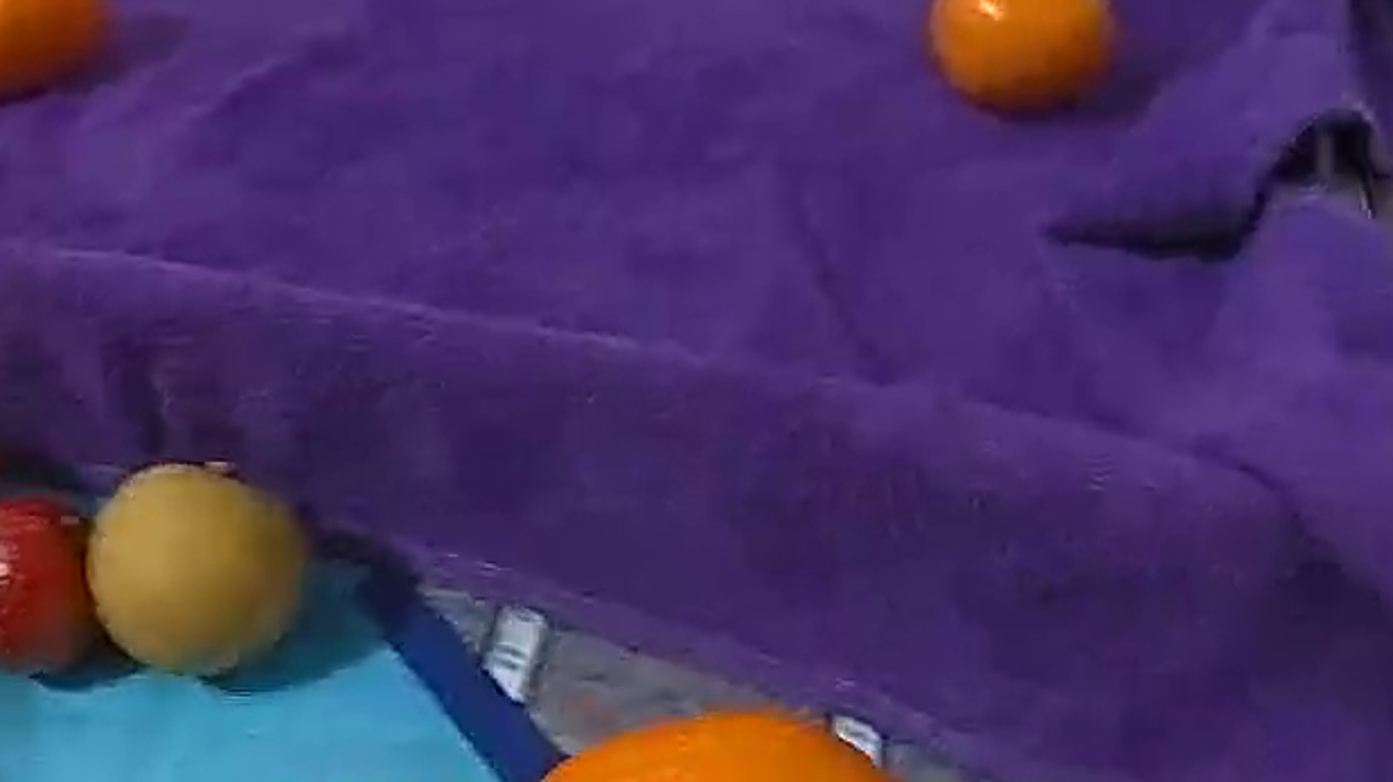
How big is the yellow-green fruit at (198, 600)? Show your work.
True size ≈ 2.6 cm
Edge pixels: (198, 467), (198, 677)
Size in pixels = 677 - 467 = 210 px
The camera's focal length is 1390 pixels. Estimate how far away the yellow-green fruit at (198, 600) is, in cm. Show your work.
Distance = focal length · true size / size in pixels = 1390 · 2.6 / 210 = 17.2 cm
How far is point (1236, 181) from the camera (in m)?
0.191
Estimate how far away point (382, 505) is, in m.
0.172
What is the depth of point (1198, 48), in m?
0.246
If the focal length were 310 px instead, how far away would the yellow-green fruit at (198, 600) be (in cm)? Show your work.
Distance = focal length · true size / size in pixels = 310 · 2.6 / 210 = 3.8 cm
